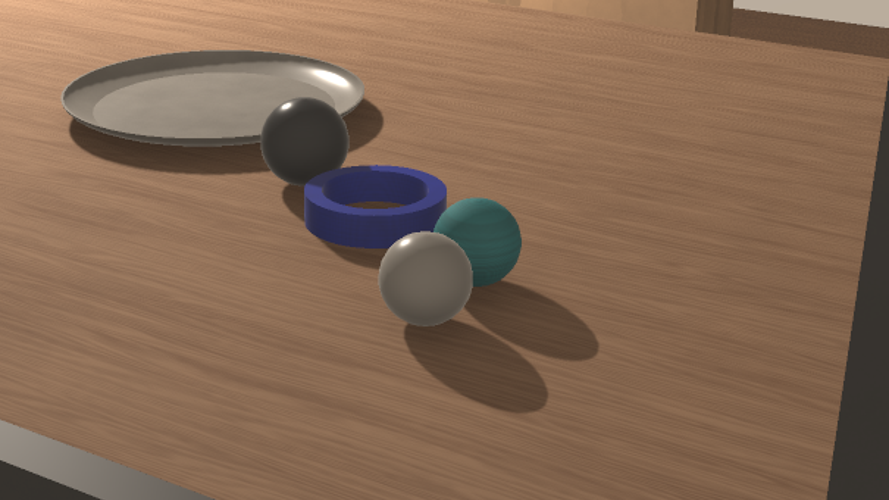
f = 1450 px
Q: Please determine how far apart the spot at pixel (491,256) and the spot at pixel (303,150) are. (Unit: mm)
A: 216
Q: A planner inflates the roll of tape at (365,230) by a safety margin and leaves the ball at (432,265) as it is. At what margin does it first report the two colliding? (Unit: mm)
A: 88
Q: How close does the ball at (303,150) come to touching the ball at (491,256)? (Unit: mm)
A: 155
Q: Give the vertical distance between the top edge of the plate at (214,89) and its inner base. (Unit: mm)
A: 15
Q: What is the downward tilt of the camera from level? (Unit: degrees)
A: 23
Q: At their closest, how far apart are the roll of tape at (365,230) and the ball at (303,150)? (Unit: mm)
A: 10
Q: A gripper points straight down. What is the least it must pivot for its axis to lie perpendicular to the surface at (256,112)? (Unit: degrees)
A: 0
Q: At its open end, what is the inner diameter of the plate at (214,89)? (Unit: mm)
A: 258
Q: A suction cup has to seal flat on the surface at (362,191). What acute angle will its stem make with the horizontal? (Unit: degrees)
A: 0
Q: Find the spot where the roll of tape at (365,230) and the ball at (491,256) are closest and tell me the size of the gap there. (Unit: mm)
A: 46
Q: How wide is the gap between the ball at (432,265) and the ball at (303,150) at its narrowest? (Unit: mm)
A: 192
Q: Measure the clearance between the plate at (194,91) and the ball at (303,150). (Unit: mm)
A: 35
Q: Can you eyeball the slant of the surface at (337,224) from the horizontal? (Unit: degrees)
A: 90
